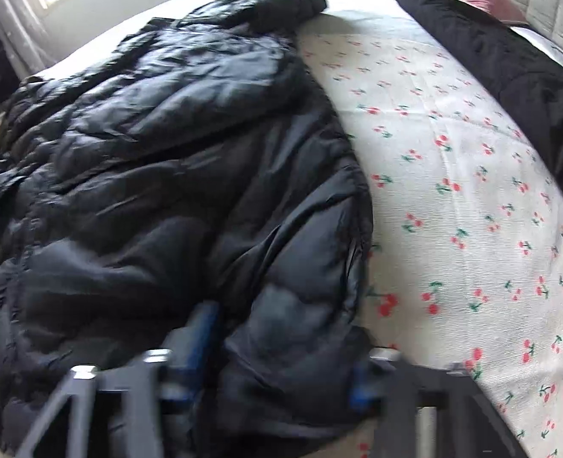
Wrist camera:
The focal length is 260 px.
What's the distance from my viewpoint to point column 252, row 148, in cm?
13.3
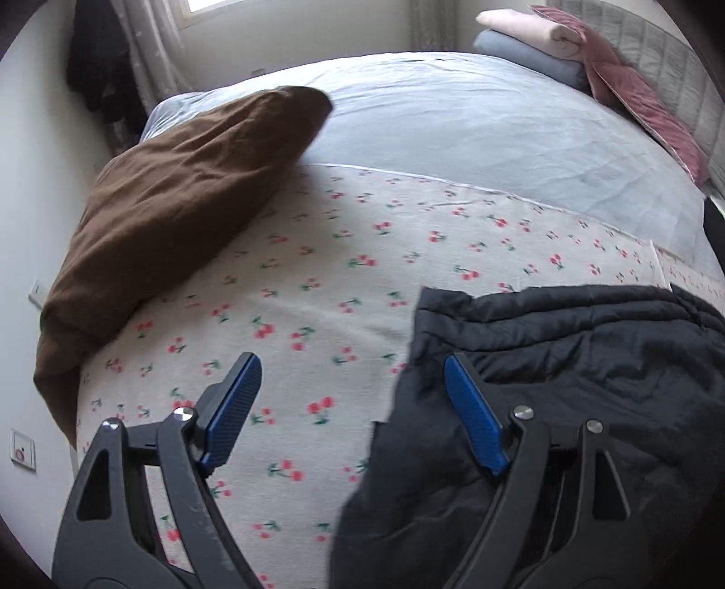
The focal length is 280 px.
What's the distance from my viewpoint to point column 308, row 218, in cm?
22.3
